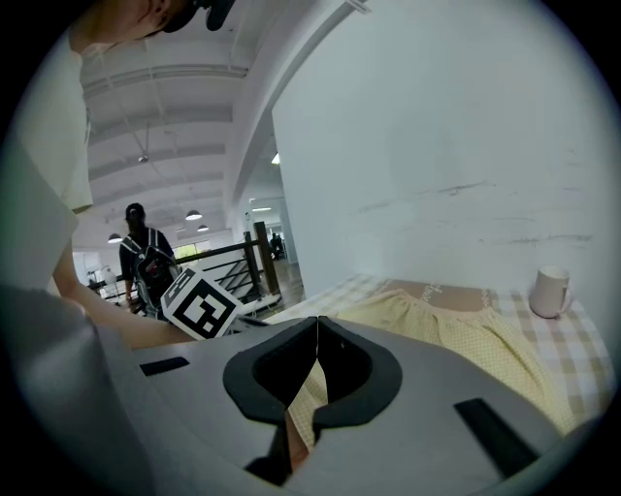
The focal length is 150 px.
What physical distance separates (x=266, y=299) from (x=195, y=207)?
490.6 centimetres

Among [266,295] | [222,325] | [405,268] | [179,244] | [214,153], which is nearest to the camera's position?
[222,325]

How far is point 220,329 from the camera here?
13.2 cm

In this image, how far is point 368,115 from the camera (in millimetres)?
430

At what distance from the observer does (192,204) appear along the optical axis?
14.466 ft

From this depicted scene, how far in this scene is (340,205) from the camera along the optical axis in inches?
26.21

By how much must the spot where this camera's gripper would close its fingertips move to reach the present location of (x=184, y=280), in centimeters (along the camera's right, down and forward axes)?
(-14.3, -1.3, 2.7)

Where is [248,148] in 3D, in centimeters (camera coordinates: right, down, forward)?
(-83.4, -121.5, 154.1)

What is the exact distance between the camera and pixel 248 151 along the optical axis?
1.605 meters

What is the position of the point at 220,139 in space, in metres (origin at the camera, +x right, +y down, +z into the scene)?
(-2.451, -2.739, 2.901)

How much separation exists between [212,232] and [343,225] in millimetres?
5721

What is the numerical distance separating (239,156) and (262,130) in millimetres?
986

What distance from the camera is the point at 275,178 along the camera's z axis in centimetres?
438.1

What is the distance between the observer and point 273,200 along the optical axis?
14.857 ft

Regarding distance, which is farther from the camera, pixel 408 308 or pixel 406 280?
pixel 406 280

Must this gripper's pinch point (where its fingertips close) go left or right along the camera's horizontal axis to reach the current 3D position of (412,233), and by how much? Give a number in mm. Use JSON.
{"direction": "right", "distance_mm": 324}

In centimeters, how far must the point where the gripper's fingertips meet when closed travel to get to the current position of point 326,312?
33.6

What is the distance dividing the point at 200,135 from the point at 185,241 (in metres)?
3.757

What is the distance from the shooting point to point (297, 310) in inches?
17.73

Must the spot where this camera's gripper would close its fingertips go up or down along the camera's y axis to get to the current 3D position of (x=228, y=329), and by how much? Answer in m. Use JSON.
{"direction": "down", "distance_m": 0.047}

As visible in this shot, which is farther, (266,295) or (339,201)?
(266,295)

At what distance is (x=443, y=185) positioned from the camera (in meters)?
0.319

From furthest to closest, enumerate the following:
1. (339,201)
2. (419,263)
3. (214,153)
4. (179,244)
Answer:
1. (179,244)
2. (214,153)
3. (339,201)
4. (419,263)

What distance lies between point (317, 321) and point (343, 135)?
708 mm

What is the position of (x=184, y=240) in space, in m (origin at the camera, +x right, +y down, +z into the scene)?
(-4.845, -0.193, 4.371)

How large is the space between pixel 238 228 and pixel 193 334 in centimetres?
468.9

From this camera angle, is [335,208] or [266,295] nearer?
[335,208]
